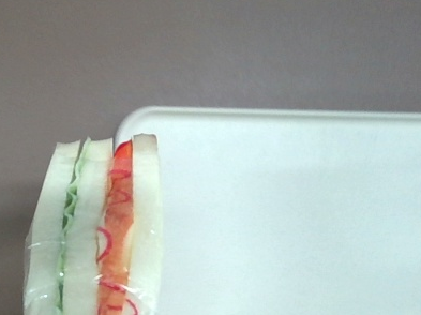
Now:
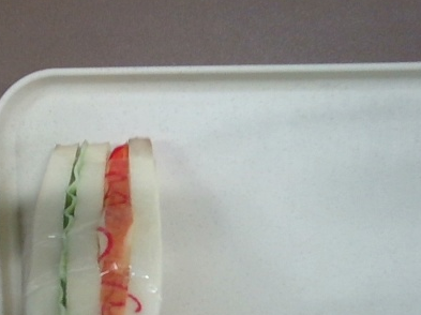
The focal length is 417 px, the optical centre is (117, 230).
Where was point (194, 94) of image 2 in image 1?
[229, 122]
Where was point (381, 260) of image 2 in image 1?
[327, 217]
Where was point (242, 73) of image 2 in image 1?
[256, 112]
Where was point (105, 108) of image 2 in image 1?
[181, 128]
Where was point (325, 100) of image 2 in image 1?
[299, 128]
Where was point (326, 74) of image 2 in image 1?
[300, 115]
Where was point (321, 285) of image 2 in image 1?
[294, 230]
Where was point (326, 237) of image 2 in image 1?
[297, 203]
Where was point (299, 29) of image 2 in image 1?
[287, 90]
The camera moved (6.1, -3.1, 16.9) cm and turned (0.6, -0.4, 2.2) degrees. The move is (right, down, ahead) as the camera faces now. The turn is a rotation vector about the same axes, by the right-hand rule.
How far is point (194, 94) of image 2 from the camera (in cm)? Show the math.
In image 1: (229, 122)
Lens distortion: small
With the camera's turn undone = (229, 122) rotated by (-0.6, 0.4, -2.2) degrees = (228, 122)
Parallax in x = 228 - 194 = 34 px
Pixels from centre = 228 - 117 = 111 px
Depth = (focal length * move right - pixels from centre * move ahead) / parallax = (417 * 6.1 - 111 * 16.9) / 34 = (2543.7 - 1875.9) / 34 = 667.8 / 34 = 19.6 cm
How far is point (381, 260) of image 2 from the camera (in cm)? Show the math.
In image 1: (327, 217)
Lens distortion: small
With the camera's turn undone = (327, 217) rotated by (-0.6, 0.4, -2.2) degrees = (330, 213)
Parallax in x = 330 - 381 = -51 px
Pixels from centre = 330 - 117 = 213 px
Depth = (focal length * move right - pixels from centre * move ahead) / parallax = (417 * 6.1 - 213 * 16.9) / (-51) = (2543.7 - 3599.7) / (-51) = -1056 / (-51) = 20.7 cm
